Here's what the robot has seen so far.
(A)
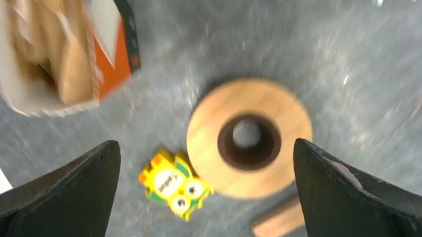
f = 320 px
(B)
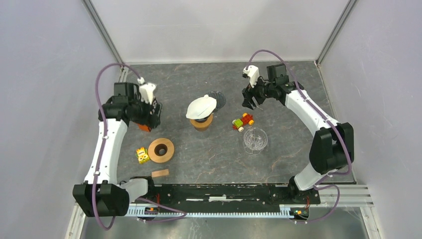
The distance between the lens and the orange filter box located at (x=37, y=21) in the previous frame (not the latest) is 0.20 m.
